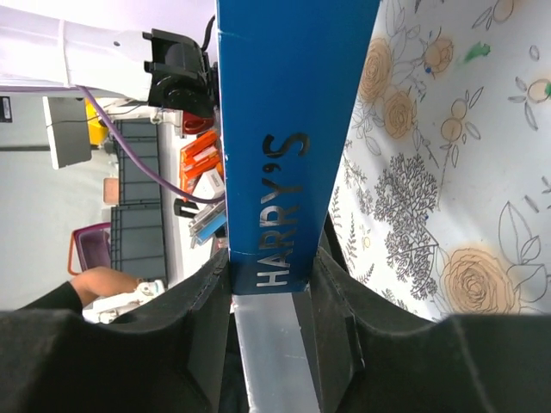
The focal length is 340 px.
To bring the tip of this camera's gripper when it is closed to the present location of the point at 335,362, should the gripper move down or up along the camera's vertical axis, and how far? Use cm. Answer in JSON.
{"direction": "down", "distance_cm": 1.8}

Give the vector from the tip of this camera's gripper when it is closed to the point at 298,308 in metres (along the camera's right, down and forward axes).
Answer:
(0.027, 0.093, 0.235)

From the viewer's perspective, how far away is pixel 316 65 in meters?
0.08

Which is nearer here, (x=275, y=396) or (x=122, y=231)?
(x=275, y=396)

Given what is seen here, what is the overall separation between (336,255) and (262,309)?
0.962 ft

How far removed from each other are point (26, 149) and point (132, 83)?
2946 mm

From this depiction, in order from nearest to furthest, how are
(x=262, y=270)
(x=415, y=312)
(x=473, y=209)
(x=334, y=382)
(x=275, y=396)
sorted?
(x=334, y=382), (x=262, y=270), (x=473, y=209), (x=415, y=312), (x=275, y=396)

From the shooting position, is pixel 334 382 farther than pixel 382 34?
No

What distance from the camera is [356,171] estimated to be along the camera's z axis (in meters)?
0.25

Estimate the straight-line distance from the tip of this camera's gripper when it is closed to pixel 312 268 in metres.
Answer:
0.03

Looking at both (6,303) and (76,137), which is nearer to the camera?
(76,137)

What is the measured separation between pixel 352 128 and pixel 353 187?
43mm

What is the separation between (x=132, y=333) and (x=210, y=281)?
5.8 centimetres

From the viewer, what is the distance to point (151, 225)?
2401mm

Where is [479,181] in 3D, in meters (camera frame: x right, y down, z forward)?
(0.092, -0.013, 0.152)

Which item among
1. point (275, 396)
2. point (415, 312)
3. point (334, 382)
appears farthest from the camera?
point (275, 396)

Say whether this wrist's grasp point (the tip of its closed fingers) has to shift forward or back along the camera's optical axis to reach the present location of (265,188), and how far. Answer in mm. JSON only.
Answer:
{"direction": "back", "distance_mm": 46}

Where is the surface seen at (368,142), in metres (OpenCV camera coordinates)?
(0.064, -0.047, 0.232)

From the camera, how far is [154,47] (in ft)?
1.26

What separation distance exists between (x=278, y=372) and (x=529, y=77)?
46.7 centimetres

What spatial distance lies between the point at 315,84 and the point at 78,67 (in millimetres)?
371

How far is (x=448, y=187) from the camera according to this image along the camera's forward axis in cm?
16.9

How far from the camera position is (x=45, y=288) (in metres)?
2.35

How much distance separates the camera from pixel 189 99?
408 millimetres

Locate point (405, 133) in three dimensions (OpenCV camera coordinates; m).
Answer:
(0.076, -0.045, 0.197)

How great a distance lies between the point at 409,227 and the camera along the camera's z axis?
0.20 m

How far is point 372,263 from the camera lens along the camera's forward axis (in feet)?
0.78
